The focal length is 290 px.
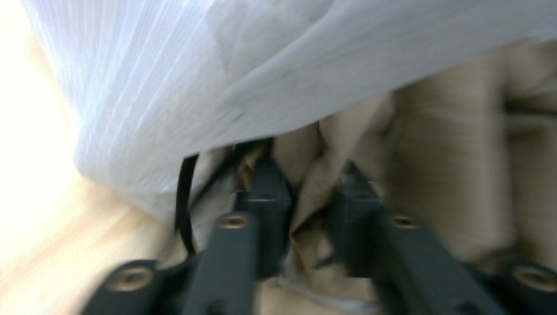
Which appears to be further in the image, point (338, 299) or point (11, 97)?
point (11, 97)

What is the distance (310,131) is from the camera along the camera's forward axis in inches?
3.58

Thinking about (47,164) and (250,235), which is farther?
(47,164)

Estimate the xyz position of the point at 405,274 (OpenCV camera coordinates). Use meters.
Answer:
(0.024, 0.023, 0.054)

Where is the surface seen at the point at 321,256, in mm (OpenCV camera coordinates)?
(14, 33, 94)

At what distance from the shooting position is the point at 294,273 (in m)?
0.100

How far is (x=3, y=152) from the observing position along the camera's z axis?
14.2 cm

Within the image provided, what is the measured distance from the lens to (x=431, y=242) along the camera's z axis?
6.1cm

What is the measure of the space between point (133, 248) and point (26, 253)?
4.7 centimetres

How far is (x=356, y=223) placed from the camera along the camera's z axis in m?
0.074

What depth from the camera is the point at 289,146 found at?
0.305 ft

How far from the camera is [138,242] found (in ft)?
0.381

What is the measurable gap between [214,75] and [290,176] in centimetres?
3.9

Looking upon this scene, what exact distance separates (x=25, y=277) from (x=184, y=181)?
3.10 inches

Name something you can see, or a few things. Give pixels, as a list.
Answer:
- tan cloth (453,163)
- mesh bag (263,72)

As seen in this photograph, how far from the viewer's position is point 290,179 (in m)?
0.094

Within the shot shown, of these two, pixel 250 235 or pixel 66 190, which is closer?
pixel 250 235

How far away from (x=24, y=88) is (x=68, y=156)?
0.202ft
